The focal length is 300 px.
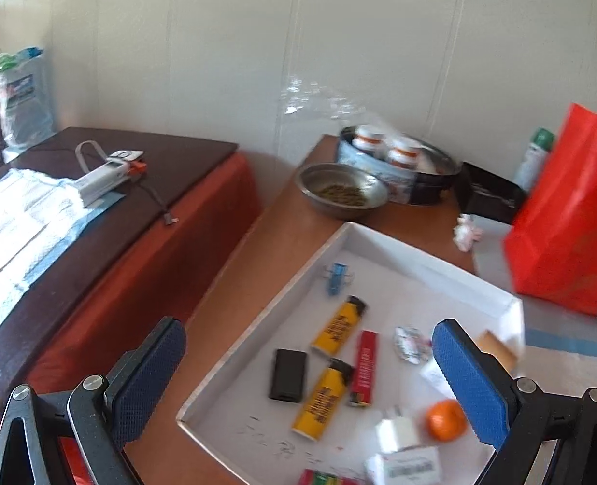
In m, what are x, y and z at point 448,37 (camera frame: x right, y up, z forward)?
(0.350, 0.487, 0.515)

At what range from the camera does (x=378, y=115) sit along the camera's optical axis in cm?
68.9

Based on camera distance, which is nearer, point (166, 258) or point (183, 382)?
point (183, 382)

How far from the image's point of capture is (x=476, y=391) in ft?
0.226

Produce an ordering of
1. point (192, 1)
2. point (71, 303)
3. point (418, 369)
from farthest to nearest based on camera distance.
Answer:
point (192, 1) > point (71, 303) > point (418, 369)

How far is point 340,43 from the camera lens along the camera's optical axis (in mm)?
606

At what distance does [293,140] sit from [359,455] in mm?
759

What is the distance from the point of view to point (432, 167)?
1.745 ft

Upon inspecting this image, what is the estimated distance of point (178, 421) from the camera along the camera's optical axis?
0.168 meters

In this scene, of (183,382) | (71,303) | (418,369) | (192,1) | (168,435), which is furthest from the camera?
(192,1)

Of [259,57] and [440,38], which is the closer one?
[440,38]

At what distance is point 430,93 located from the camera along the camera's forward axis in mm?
615

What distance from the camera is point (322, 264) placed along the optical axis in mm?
339

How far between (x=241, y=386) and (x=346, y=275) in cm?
18.5

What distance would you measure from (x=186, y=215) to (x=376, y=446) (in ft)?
1.719

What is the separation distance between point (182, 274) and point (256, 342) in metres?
0.393

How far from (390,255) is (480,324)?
0.487 feet

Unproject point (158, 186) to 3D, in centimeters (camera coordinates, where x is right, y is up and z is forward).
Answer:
(-31.1, 12.3, 60.4)

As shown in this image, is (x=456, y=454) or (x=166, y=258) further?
(x=166, y=258)

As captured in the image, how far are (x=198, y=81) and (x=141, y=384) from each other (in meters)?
0.892

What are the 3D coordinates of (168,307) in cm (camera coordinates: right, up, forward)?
(-26.1, -12.9, 54.7)

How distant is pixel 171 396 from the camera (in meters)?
0.213

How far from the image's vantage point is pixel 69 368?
296 millimetres
